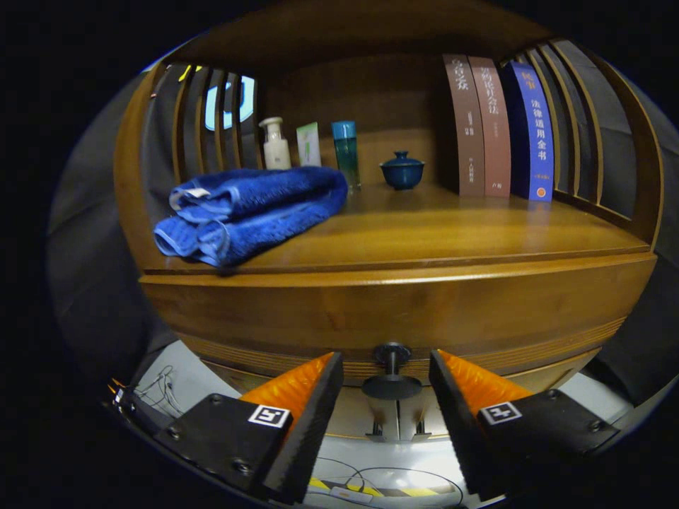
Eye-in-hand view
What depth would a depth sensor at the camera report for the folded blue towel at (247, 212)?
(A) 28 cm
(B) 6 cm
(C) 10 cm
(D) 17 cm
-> (D)
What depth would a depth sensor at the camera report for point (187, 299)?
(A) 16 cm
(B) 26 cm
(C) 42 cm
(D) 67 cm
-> (A)
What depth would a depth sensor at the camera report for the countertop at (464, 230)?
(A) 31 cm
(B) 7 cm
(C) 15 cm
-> (C)
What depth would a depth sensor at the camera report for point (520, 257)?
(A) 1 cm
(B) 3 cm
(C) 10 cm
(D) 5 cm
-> (C)
